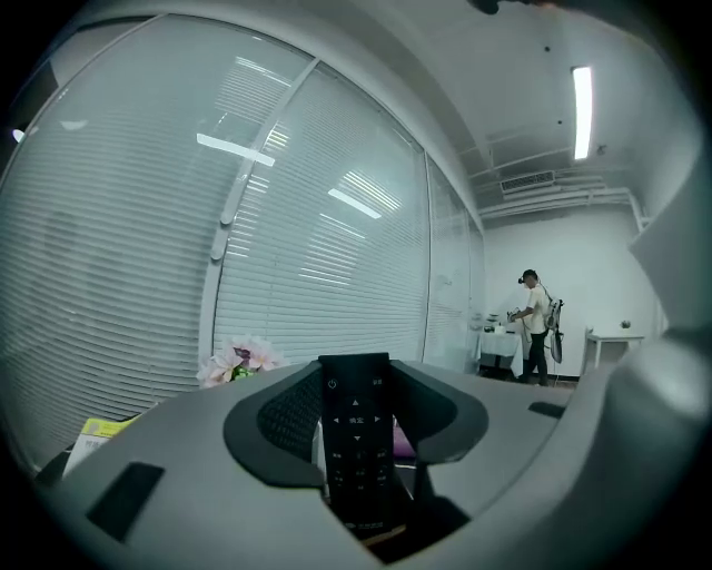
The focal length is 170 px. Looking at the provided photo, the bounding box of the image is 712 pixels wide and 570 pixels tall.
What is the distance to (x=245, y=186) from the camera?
400 mm

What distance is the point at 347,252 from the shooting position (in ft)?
2.15

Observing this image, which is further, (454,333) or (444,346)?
(454,333)

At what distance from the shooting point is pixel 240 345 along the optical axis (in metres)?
0.29

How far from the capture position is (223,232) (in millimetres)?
379

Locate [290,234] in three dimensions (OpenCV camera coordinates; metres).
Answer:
(-0.206, -0.156, 0.513)

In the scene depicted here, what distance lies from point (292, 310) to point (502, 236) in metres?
3.52

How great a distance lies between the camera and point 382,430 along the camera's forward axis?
3.30 inches

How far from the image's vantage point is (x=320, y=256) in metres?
0.58

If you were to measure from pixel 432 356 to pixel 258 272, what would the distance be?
1184mm

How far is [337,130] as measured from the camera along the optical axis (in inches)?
24.95

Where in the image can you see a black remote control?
[356, 451]

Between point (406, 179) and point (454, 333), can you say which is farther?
point (454, 333)

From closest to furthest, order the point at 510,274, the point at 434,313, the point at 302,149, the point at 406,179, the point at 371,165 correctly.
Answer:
the point at 302,149 → the point at 371,165 → the point at 406,179 → the point at 434,313 → the point at 510,274

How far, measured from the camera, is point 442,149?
147.3 cm

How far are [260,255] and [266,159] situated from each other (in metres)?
0.33

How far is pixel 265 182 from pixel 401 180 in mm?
796

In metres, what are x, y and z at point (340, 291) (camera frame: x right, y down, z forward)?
(-0.052, 0.033, 0.631)
